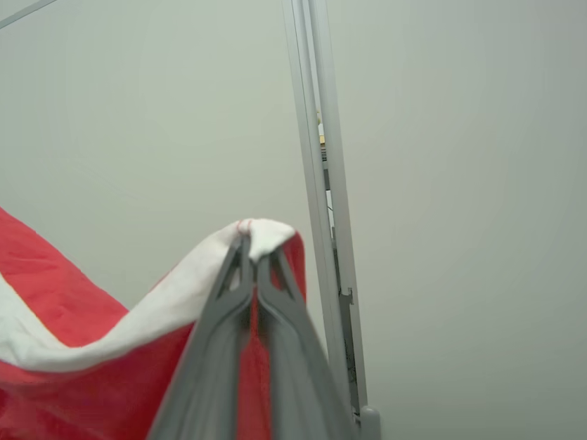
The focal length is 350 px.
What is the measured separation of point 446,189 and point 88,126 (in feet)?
2.79

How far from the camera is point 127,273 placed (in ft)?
2.88

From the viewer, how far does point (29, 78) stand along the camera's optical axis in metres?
0.88

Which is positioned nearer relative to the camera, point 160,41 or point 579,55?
point 579,55

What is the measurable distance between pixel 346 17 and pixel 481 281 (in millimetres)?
534

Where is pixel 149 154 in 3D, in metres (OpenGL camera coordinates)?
(-0.349, 0.159, -0.800)

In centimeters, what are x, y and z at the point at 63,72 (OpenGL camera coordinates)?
(-60.5, 39.1, -84.1)

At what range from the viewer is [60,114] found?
86.6 cm

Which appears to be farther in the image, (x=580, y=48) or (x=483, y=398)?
(x=483, y=398)

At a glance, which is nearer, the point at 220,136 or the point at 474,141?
the point at 474,141

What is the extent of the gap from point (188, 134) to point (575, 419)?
937 millimetres

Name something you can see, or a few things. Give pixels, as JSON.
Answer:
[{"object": "red garment", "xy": [43, 393]}]

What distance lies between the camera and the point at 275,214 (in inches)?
28.22

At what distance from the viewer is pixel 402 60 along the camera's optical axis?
2.026ft

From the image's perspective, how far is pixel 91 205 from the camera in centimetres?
88.0

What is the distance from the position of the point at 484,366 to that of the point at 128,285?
841 millimetres

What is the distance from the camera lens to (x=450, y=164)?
0.62m

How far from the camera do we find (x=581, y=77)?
548 mm
